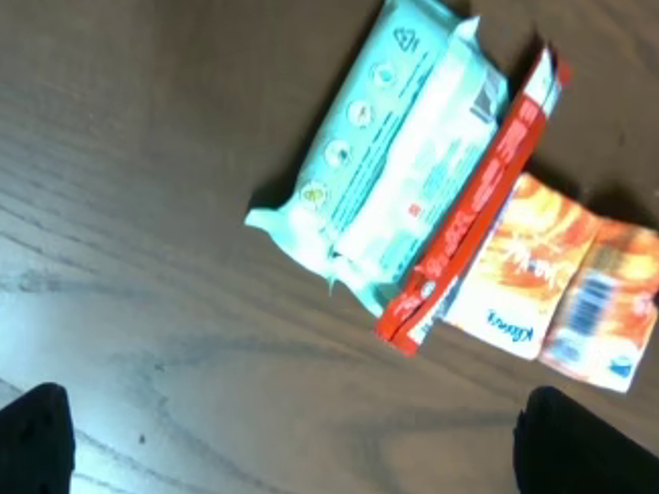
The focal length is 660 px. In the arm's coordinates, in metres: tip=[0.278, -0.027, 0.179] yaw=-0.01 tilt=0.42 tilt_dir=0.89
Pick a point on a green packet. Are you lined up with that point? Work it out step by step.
Green packet: pixel (409, 127)
Going straight down, the gripper lands at: (164, 211)
Offset right in the image ≈ 0.099 m
Offset up in the image ≈ 0.036 m
Image right, in the arm's axes = (cos(yaw), sin(yaw)) = (cos(-0.01), sin(-0.01)) = (1.000, -0.010)
Image up, in the arm's axes = (-sin(yaw), cos(yaw)) = (0.010, 1.000)
Move = offset right × image right + offset up × image up = 0.099 × (1.000, -0.010) + 0.036 × (0.010, 1.000) = (0.099, 0.035) m
Target = tip + move = (0.278, -0.027) + (0.099, 0.035) = (0.377, 0.008) m
Distance to move = √(0.099² + 0.035²) = 0.105 m
Lined up (within 0.02 m)? 0.105 ≥ 0.02, so no
